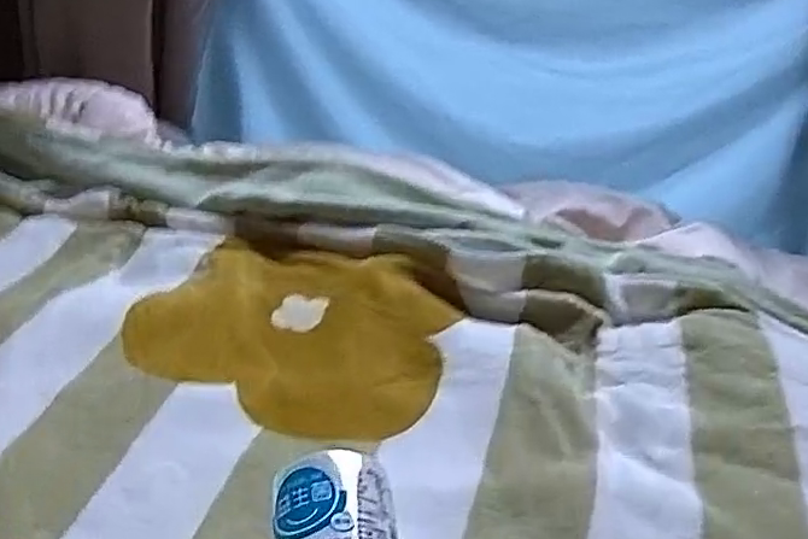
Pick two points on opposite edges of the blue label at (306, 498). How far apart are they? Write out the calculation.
Physical span ≈ 3.6 cm
Edge pixels: (272, 522), (335, 479)
Span in the image = √((335 − 272)² + (522 − 479)²) = 76 px
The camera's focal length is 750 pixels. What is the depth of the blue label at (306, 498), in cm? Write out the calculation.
Depth = focal length × physical span / span in the image = 750 × 3.6 / 76 = 35.5 cm
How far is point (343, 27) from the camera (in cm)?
101.3
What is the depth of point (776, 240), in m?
0.991
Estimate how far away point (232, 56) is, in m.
1.082
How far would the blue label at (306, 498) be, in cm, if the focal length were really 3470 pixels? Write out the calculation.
Depth = focal length × physical span / span in the image = 3470 × 3.6 / 76 = 164.4 cm
